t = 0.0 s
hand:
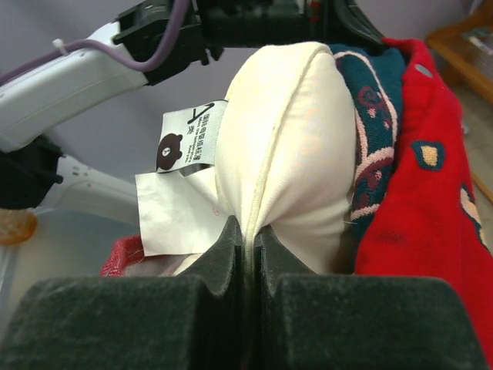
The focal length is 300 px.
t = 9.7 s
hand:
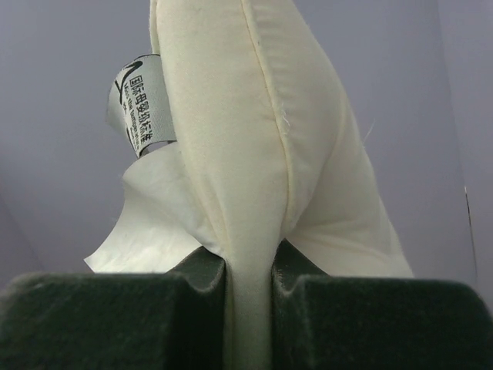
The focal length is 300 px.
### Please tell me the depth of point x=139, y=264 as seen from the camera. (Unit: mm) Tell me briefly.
Looks like 115 millimetres.

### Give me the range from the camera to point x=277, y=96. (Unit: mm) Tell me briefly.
Roughly 96 millimetres from the viewpoint.

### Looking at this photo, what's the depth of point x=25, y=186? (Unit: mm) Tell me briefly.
It's about 856 millimetres away.

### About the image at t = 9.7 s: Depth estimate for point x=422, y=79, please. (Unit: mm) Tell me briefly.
Somewhere near 616 millimetres.

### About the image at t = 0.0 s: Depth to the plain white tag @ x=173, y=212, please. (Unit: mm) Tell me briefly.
The camera is 172 millimetres from the plain white tag @ x=173, y=212.

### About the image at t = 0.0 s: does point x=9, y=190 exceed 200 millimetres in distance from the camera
Yes

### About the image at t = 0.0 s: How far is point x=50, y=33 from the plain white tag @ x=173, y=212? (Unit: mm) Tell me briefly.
They're about 569 millimetres apart.

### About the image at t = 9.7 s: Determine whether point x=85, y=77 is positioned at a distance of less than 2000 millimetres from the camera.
Yes

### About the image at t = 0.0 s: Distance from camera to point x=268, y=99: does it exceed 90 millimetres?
Yes

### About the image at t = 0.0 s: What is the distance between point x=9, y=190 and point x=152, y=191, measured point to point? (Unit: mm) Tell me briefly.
roughly 299 millimetres

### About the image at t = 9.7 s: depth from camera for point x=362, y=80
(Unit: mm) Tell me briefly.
It's 636 millimetres away.

